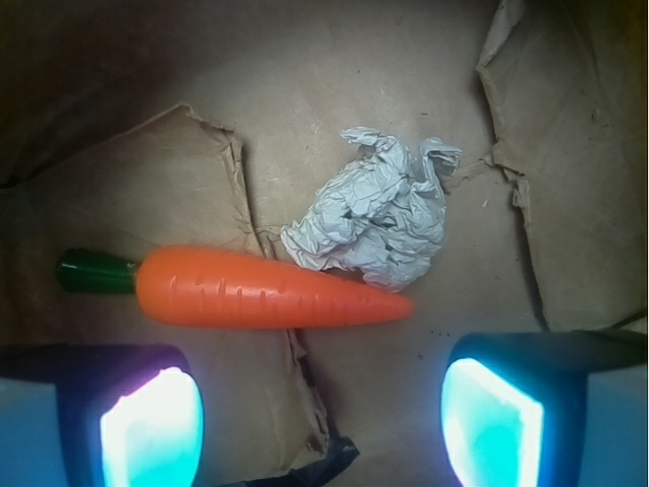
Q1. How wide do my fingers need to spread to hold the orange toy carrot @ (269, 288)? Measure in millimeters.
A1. Something like 24 millimeters.

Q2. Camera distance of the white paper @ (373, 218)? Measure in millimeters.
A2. Roughly 97 millimeters.

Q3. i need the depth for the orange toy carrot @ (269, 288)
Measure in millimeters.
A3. It's about 104 millimeters away.

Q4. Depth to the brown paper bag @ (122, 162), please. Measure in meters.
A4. Depth: 0.125 meters.

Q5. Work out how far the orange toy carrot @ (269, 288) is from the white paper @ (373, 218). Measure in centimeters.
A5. Just about 3.8 centimeters.

